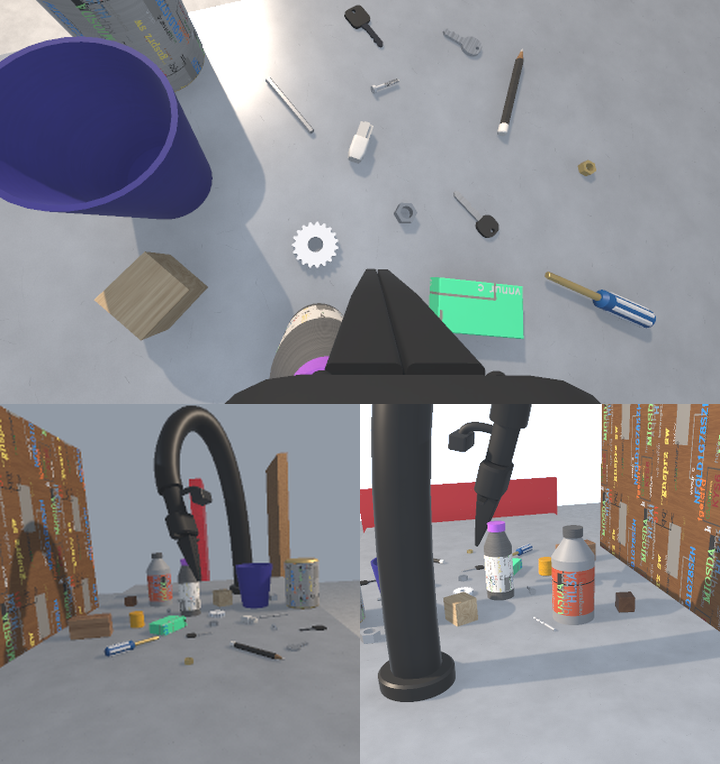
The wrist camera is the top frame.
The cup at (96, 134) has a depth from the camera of 19.8 cm.
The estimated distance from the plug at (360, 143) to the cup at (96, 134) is 18.0 cm.
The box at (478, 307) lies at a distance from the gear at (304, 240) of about 14.2 cm.
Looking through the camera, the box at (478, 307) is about 23.5 cm away.
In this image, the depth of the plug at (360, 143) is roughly 25.7 cm.
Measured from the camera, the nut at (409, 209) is 26.1 cm away.
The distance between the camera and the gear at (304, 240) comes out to 23.9 cm.
